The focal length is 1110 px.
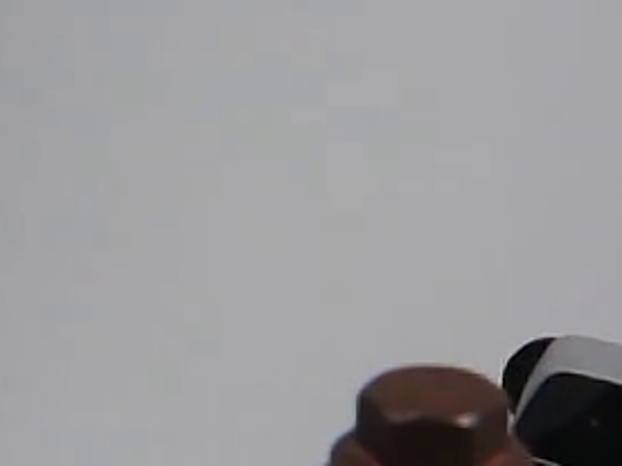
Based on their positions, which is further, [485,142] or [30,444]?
[30,444]

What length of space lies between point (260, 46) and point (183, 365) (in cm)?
20.4

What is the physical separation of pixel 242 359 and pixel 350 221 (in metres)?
0.113

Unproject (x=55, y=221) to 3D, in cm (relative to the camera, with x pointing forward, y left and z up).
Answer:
(69.3, 15.5, 0.7)

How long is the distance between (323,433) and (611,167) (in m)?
0.238

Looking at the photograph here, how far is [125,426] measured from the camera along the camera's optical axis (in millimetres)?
716

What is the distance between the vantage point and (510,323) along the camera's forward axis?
24.73 inches

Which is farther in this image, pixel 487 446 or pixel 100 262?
pixel 100 262

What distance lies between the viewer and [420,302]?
2.101 ft

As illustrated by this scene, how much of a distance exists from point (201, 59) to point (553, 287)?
23.8 centimetres

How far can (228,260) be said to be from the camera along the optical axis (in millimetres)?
667

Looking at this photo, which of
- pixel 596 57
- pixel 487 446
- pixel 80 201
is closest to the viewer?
pixel 487 446

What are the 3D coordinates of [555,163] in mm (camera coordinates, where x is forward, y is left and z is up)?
(598, -133, 38)

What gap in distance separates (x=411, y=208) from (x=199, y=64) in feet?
0.479

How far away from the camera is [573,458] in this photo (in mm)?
235

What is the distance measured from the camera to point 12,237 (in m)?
0.704

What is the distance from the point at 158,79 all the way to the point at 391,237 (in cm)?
16.2

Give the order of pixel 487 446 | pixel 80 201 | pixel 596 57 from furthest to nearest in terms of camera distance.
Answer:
pixel 80 201 > pixel 596 57 > pixel 487 446

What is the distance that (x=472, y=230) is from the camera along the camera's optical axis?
621 millimetres

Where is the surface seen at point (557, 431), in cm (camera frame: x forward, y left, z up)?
(23.5, -5.3, -4.3)

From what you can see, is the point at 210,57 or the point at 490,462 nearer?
the point at 490,462

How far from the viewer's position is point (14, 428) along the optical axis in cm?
73.9

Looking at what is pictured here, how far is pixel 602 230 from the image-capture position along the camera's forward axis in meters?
0.600
